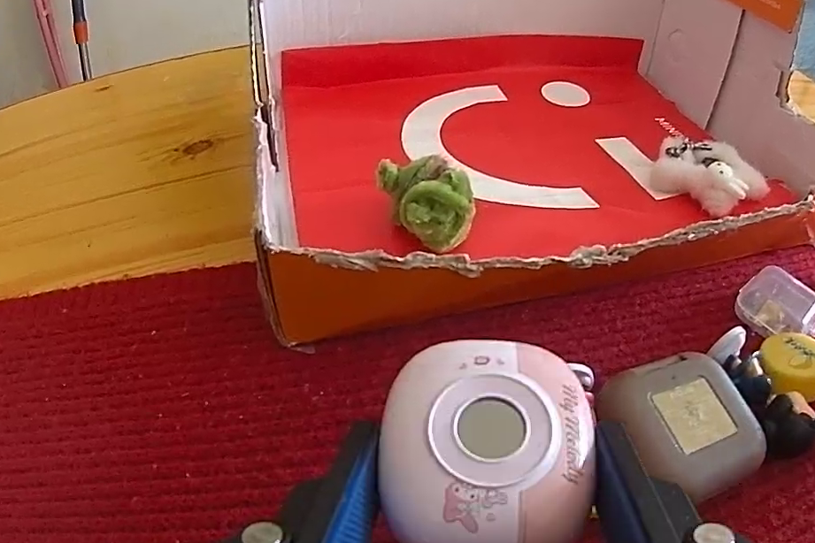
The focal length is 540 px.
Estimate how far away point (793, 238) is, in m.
0.243
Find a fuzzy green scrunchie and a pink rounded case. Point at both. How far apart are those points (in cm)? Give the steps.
Fuzzy green scrunchie: at (434, 204), depth ~ 19.5 cm
Pink rounded case: at (488, 427), depth ~ 10.4 cm
Difference across the image ~ 6.2 cm
Depth difference = 19.5 - 10.4 = 9.1 cm
Straight-line distance = sqrt(difference across the image**2 + depth difference**2) = sqrt(6.2**2 + 9.1**2) = 11.0 cm
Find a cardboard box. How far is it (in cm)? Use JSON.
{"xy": [704, 32], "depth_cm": 31.2}
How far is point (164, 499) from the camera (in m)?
0.133
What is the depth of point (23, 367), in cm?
15.2
